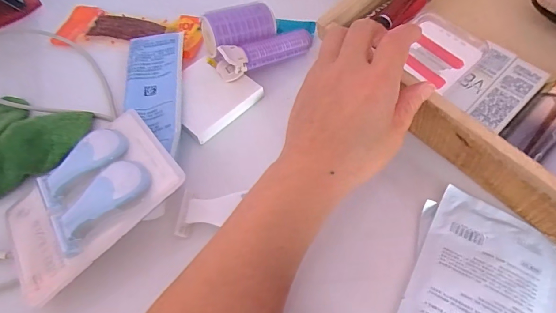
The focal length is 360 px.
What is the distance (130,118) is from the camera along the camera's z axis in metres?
0.31

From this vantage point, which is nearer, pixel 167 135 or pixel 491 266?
pixel 491 266

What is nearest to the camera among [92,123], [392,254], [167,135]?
[392,254]

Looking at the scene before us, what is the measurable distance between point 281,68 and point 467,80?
18.6cm

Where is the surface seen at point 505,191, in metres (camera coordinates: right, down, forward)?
(0.181, 0.028, 0.279)

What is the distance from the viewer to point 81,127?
331mm

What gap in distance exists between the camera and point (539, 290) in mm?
252

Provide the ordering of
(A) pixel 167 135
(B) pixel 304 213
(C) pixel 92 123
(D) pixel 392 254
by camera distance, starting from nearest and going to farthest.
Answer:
(B) pixel 304 213 < (D) pixel 392 254 < (A) pixel 167 135 < (C) pixel 92 123

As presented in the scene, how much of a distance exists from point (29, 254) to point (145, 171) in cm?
10.6

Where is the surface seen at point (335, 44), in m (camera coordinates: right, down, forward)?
(0.041, -0.080, 0.255)

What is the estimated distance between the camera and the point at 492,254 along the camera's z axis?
264 mm

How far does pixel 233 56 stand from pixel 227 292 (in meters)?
0.22

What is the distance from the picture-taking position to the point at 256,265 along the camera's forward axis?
0.21 m

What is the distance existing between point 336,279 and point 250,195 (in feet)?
0.32

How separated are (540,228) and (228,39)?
1.029 feet

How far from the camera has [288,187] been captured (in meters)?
0.23

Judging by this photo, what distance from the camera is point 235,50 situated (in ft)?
1.14

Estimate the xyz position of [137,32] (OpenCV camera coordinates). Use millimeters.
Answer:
(-163, -144, 418)

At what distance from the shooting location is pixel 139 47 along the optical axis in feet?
1.22

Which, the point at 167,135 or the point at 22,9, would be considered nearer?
the point at 167,135

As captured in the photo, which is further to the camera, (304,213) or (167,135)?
(167,135)

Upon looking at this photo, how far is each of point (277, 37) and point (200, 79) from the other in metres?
0.09

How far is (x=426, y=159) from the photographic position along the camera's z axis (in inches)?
12.38
